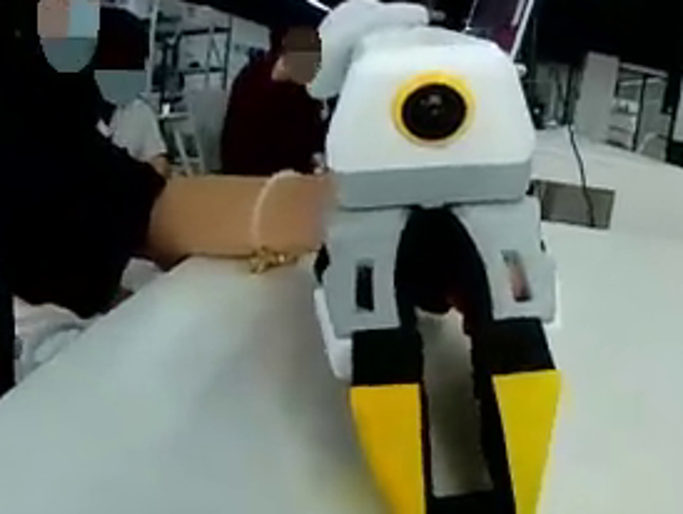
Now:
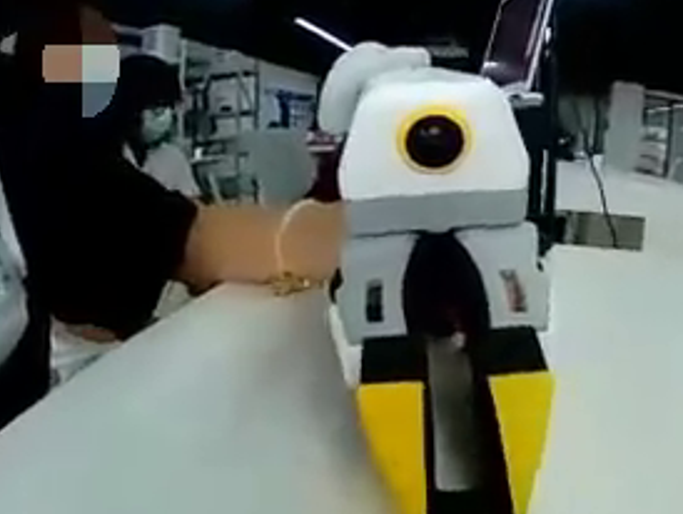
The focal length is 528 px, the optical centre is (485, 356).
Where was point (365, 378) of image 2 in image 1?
[357, 378]
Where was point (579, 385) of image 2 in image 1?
[577, 378]
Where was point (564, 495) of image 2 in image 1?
[559, 499]
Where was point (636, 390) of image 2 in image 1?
[623, 385]
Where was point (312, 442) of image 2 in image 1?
[297, 438]
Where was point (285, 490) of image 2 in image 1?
[273, 493]
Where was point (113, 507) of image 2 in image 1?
out of view
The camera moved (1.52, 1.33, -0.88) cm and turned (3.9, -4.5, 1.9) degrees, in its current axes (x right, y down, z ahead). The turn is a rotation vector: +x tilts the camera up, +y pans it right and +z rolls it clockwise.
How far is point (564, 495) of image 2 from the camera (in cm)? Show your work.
Match in image 1: (559, 499)
Lens distortion: small
Without the rotation = (559, 499) rotated by (-3.9, 4.5, -1.9) degrees = (609, 537)
Parallax in x = 609 - 564 = 45 px
Pixels from centre = 609 - 485 = 124 px
Depth = (focal length × move right - pixels from centre × move ahead) / parallax = (528 × 1.52 - 124 × (-0.88)) / 45 = (802.56 - (-109.12)) / 45 = 911.68 / 45 = 20.3 cm
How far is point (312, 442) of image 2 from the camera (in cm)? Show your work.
Match in image 1: (297, 438)
Lens distortion: too large to triangulate
Estimated depth ≈ 22.2 cm
